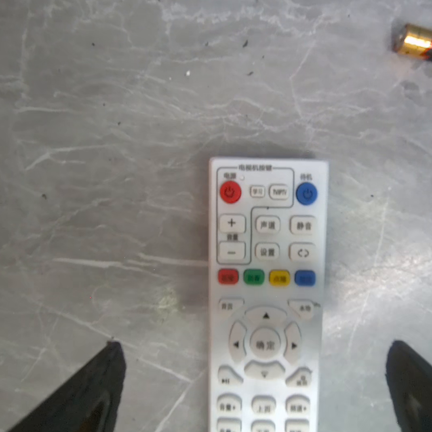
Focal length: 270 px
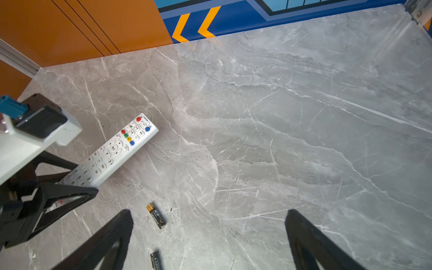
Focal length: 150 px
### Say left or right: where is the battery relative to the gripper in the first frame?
right

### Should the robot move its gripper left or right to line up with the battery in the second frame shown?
left

